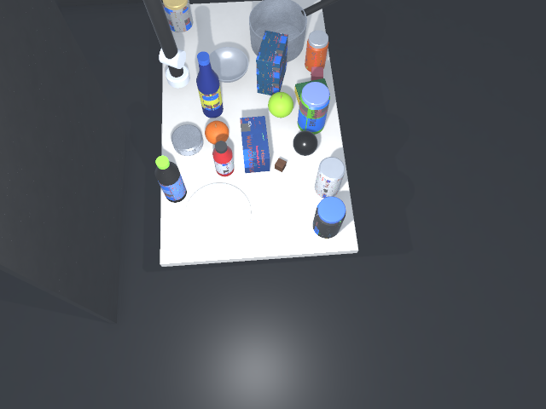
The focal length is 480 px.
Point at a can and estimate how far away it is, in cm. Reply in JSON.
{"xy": [329, 176], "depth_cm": 117.1}
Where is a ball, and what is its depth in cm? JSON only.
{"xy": [304, 143], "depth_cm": 127.2}
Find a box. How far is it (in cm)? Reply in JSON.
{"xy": [271, 62], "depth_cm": 126.6}
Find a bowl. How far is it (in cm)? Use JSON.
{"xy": [229, 64], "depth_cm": 144.1}
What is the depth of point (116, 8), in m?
2.534
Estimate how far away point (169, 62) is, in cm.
131.5
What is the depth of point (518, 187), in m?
2.162
